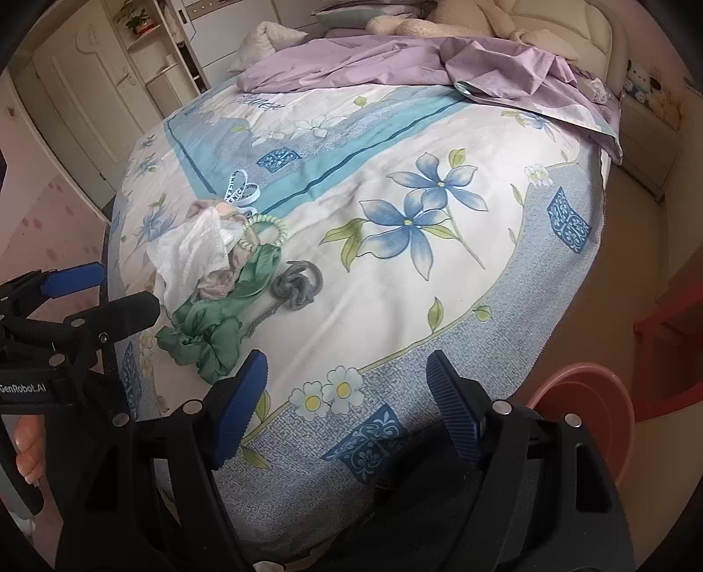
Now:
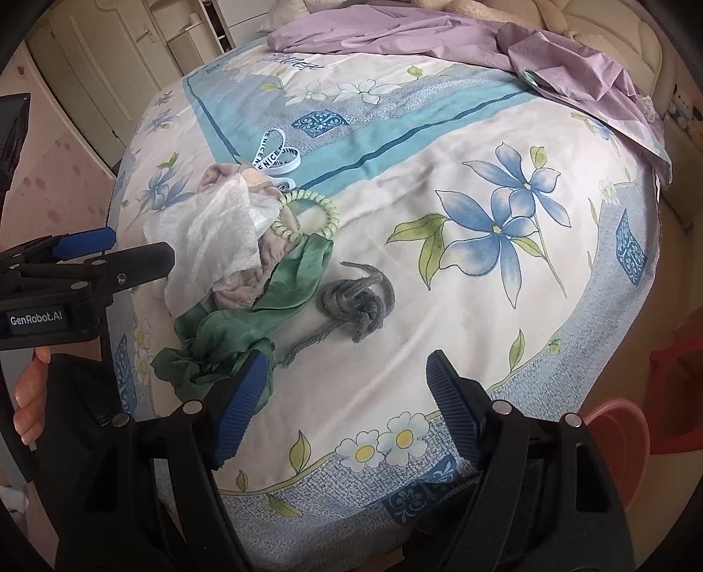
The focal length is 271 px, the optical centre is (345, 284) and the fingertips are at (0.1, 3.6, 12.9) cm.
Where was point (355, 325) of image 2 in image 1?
[290, 297]
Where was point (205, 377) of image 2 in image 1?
[193, 344]
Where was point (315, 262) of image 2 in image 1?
[267, 262]
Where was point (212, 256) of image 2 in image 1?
[196, 263]
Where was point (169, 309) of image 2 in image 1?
[167, 308]
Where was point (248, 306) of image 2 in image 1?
[223, 297]
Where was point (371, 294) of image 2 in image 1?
[302, 277]
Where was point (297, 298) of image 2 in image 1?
[255, 289]
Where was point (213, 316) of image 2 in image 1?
[197, 302]
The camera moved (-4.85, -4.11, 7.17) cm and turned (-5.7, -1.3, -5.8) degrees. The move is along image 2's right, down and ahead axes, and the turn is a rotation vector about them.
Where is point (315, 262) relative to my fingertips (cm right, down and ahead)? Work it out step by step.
In image 1: (267, 262)
Lens distortion: too large to triangulate
Depth ≈ 19.7 cm
Right of the camera = (x − centre x) × depth / focal length = (315 − 345) × 19.7 / 271 = -2.2 cm
Down from the camera = (y − centre y) × depth / focal length = (262 − 284) × 19.7 / 271 = -1.6 cm
From the fingertips = (right, down, depth) − fingertips = (-2.2, -1.6, 19.7) − (0.1, 3.6, 12.9) = (-2.3, -5.2, 6.8) cm
Between the fingers? no
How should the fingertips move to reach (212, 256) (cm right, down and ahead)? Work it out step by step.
In image 1: (196, 263)
Lens distortion: too large to triangulate
Depth ≈ 17.1 cm
Right of the camera ≈ -9.2 cm
Down from the camera ≈ -1.9 cm
From the fingertips = (right, down, depth) − fingertips = (-9.2, -1.9, 17.1) − (0.1, 3.6, 12.9) = (-9.3, -5.5, 4.2) cm
Between the fingers? no
